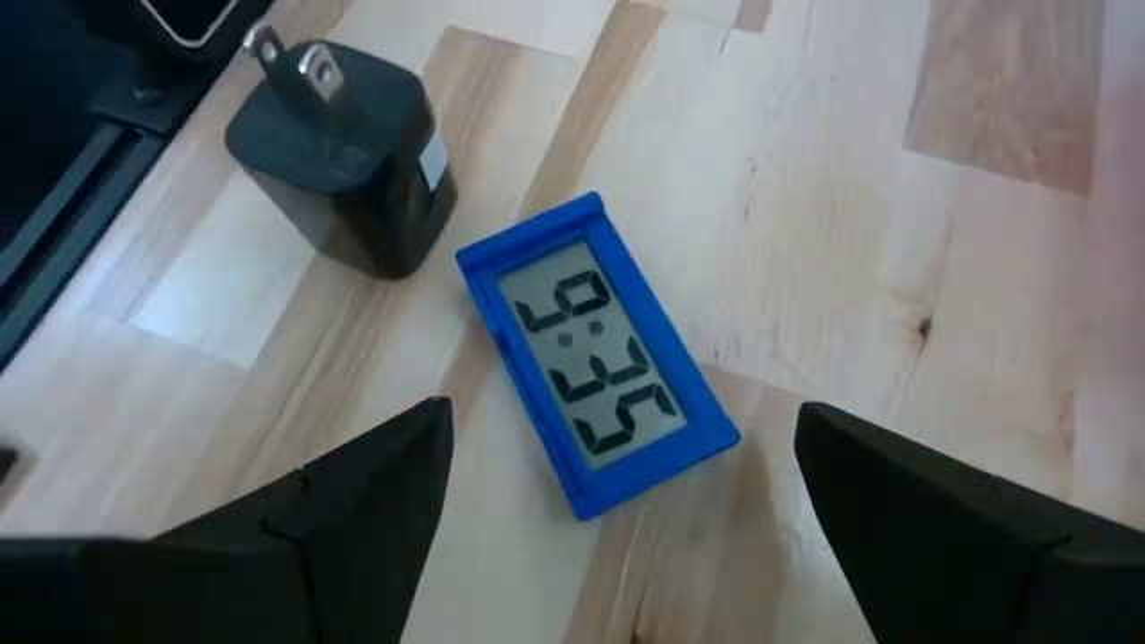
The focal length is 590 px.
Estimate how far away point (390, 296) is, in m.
0.140
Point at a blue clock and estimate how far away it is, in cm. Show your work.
Position in the image: (598, 351)
Edges: (527, 221), (661, 482)
Size in the image = √((661 − 527)² + (482 − 221)²) = 293 px
Physical size ≈ 6.1 cm
Distance = focal length × physical size ÷ size in the image = 590 × 6.1 ÷ 293 = 12.3 cm
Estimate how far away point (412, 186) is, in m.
0.122
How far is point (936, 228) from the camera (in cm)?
14.3
